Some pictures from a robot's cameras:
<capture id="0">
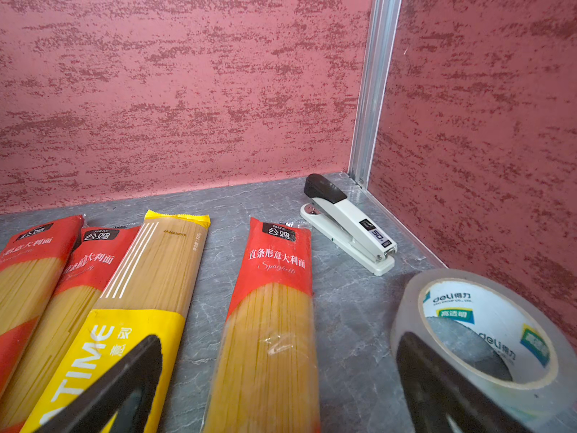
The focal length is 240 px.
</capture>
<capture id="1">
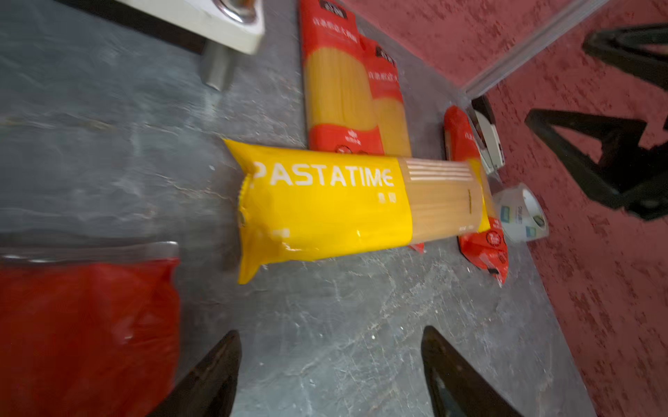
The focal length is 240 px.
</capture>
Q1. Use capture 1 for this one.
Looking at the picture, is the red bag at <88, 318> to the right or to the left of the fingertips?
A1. left

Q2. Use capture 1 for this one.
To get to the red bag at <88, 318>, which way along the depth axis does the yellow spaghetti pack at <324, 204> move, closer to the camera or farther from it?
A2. closer

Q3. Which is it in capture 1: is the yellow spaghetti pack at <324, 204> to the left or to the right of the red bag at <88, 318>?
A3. right

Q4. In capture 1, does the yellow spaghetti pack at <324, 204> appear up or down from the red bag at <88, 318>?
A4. up

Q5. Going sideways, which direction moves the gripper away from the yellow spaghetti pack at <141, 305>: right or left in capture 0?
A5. right

